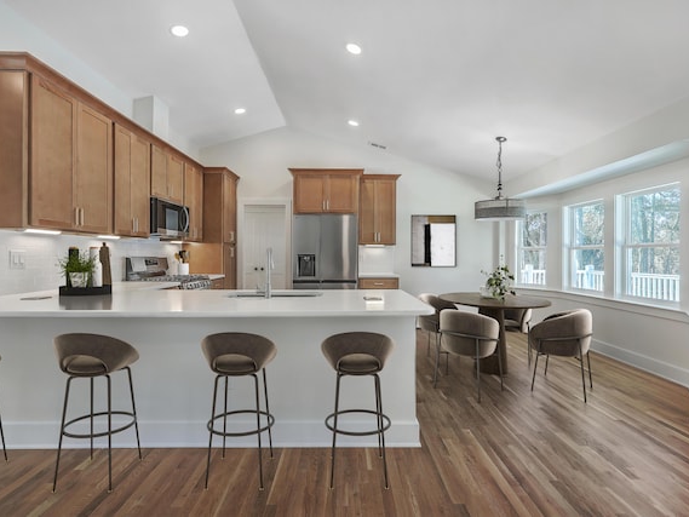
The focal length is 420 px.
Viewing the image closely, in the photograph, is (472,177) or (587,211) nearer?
(587,211)

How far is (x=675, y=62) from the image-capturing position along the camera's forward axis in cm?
279

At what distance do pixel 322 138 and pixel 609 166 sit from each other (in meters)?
4.06

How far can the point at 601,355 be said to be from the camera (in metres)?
5.01

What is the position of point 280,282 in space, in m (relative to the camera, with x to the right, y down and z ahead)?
(-1.01, 0.38, 6.61)

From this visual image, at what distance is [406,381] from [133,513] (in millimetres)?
1660

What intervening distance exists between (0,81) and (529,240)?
6476mm

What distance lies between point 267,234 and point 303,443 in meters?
4.39

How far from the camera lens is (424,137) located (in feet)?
18.2

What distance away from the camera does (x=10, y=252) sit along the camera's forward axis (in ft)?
10.1

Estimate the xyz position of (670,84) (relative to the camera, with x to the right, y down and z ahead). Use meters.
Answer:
(2.33, -1.25, 3.02)

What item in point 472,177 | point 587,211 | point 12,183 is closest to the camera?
point 12,183

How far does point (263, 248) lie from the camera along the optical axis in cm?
669

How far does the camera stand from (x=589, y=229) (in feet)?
18.2

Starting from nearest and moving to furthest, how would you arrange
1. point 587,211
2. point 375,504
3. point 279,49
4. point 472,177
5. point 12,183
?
point 375,504, point 12,183, point 279,49, point 587,211, point 472,177

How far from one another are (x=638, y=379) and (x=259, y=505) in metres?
3.84

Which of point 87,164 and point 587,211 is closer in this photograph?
point 87,164

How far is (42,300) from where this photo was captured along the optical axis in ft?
9.11

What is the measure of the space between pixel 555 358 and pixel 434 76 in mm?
3397

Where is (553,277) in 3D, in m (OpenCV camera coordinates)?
(3.04, 0.28, 6.11)

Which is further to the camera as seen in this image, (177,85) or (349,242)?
(349,242)

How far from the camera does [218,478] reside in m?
2.33

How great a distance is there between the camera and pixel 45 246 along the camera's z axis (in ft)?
11.2
